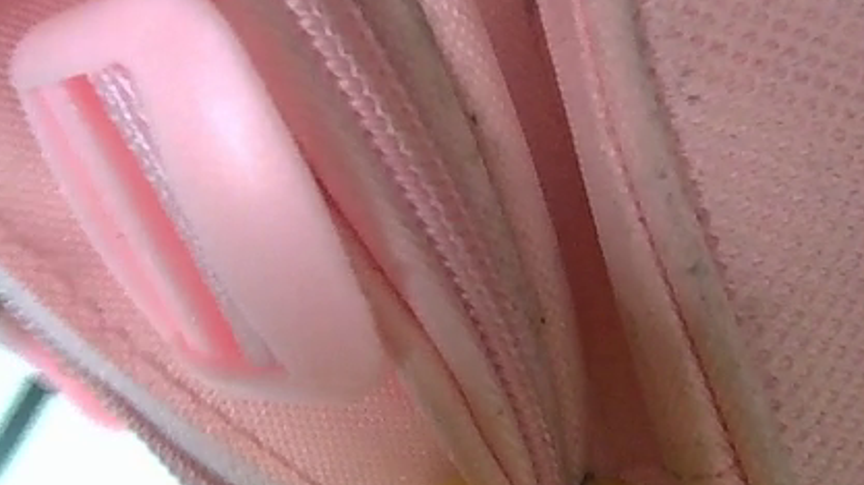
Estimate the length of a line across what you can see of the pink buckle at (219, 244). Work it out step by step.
Actual size: about 3.5 cm
Edge pixels: (92, 3), (301, 399)
Apparent size = sqrt((301 - 92)^2 + (399 - 3)^2) = 448 px
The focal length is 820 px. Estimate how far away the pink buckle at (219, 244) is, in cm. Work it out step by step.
Depth = focal length * actual size / apparent size = 820 * 3.5 / 448 = 6.4 cm
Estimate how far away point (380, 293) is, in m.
0.065
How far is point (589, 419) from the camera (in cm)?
7.9
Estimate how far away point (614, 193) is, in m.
0.070
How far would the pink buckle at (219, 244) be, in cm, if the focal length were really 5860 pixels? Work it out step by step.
Depth = focal length * actual size / apparent size = 5860 * 3.5 / 448 = 45.8 cm
